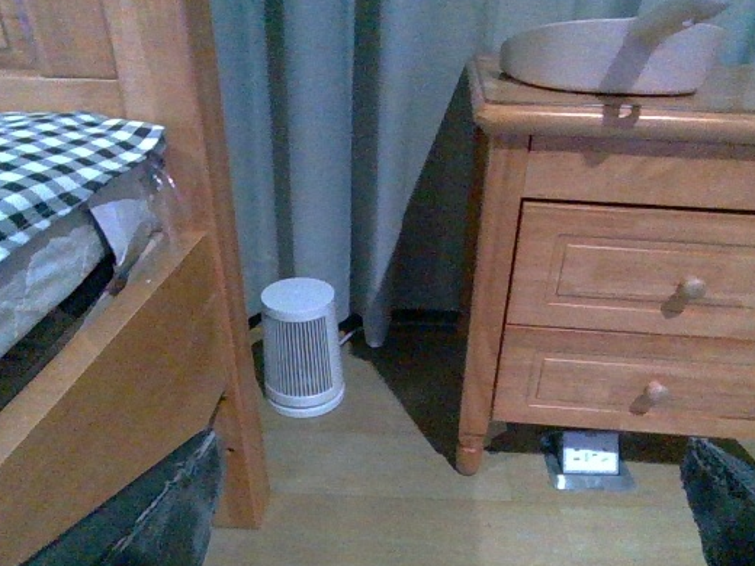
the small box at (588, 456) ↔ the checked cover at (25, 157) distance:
755mm.
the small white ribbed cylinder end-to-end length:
228mm.
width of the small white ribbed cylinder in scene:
121mm.
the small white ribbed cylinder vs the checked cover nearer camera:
The checked cover.
